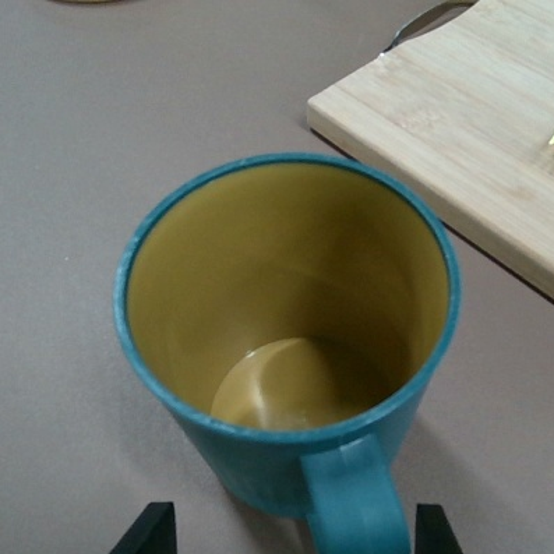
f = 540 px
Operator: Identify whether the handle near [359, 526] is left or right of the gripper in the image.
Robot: The answer is right.
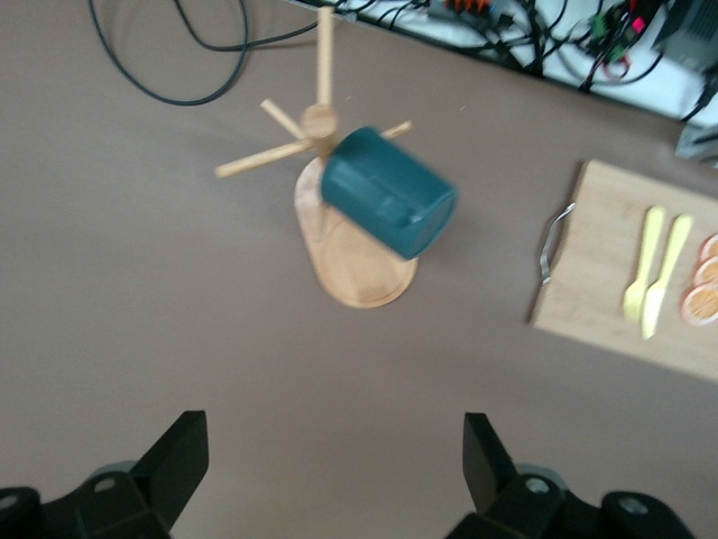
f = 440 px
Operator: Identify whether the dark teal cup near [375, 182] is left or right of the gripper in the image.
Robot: The answer is right.
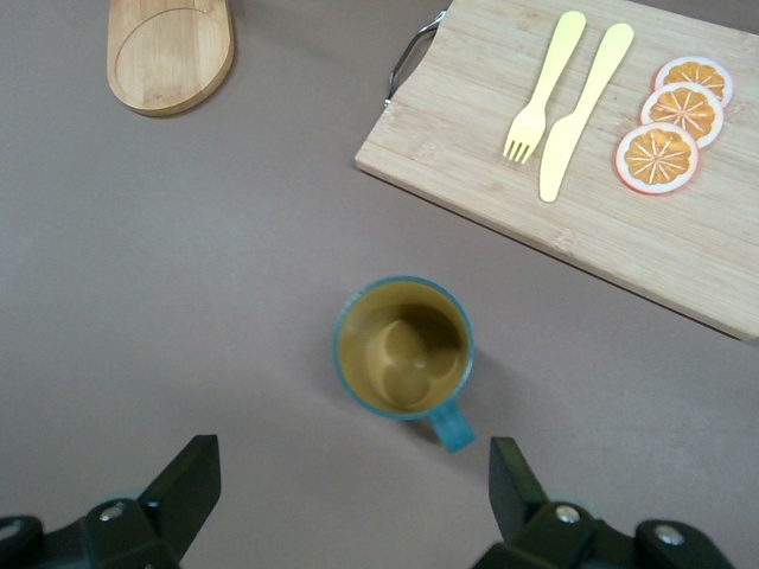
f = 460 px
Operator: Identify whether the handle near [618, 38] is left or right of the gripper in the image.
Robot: The answer is right.
